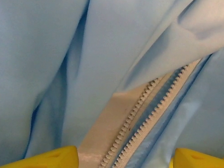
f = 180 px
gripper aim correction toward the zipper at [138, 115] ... 1 centimetre right, then 1 centimetre up
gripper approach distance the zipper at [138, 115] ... 2 centimetres
